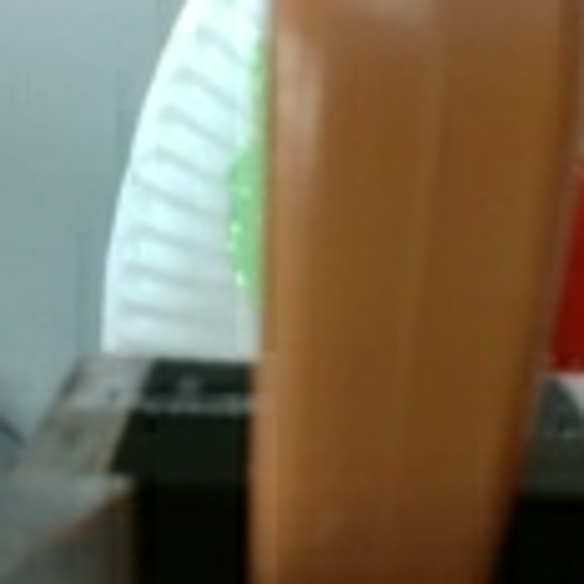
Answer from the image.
Operator: How far into the scene is the plate located at (173,229), counting from the camera? Answer in centimeters. Tell me briefly.
Robot: Depth: 17.2 cm.
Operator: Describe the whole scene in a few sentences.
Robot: A large, blurry orange-brown upright object fills much of the view and blocks what is behind it. To its left is part of a white ridged plate-like object with a bright green area, and a bit of something red shows at the right edge. Dark and grey surfaces are below, with a plain pale grey background at the upper left.
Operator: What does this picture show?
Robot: It shows a blurry close-up of a tall orange-brown object in front of a partly hidden white ridged plate-like object, with dark surfaces below.
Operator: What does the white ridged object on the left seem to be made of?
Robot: Paper or plastic, it seems
